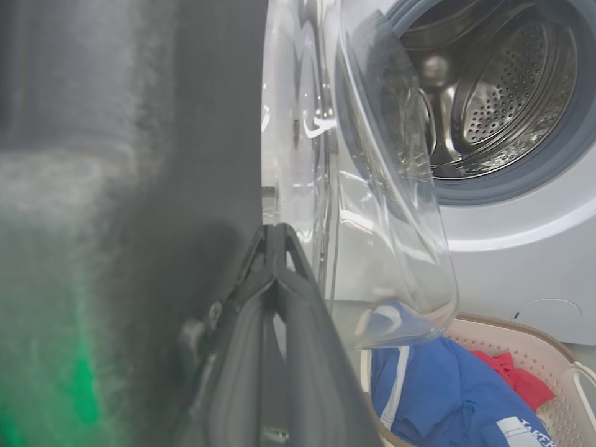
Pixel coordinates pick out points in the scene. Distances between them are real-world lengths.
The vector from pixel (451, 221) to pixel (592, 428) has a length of 32.4 cm.
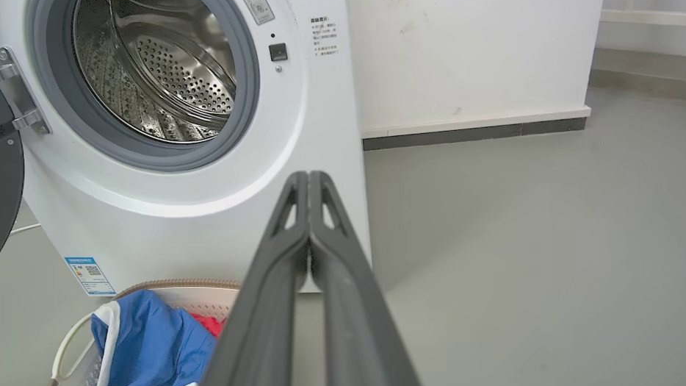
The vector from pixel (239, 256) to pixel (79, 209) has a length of 29.7 cm.
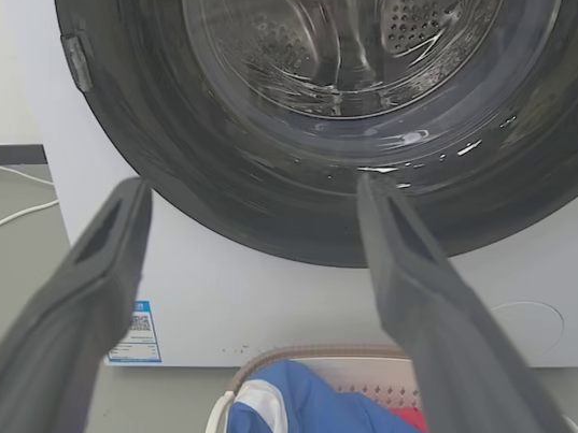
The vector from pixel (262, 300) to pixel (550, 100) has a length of 35.9 cm.
